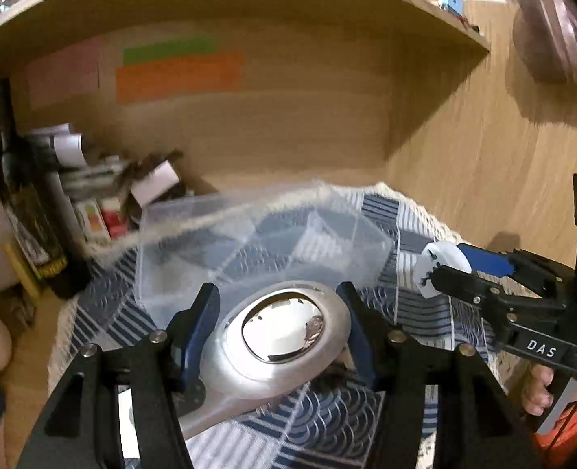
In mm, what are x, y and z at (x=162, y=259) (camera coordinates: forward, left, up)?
(308, 170, -35)

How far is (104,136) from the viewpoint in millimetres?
296

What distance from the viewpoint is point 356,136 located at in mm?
466

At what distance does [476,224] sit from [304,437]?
1.276 ft

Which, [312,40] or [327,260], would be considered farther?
[312,40]

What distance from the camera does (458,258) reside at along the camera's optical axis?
6.13 inches

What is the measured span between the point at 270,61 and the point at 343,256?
32.2cm

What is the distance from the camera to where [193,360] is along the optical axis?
0.244 feet

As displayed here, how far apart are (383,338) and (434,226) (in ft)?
1.333

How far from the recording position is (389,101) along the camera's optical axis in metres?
0.440

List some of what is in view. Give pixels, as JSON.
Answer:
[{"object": "white hand mirror", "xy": [278, 335]}, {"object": "clear plastic box", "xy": [261, 242]}, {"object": "dark wine bottle", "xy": [21, 189]}]

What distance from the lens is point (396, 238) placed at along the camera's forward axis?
37.4 cm

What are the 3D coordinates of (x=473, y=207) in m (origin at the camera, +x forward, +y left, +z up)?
(0.329, -0.306, 0.041)

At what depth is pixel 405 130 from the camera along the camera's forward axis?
0.438 m

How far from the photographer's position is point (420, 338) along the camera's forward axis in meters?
0.234

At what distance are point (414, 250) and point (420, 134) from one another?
230 mm

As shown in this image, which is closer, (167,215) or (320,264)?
(320,264)

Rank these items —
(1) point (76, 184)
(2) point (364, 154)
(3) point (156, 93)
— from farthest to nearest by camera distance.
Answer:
1. (2) point (364, 154)
2. (3) point (156, 93)
3. (1) point (76, 184)
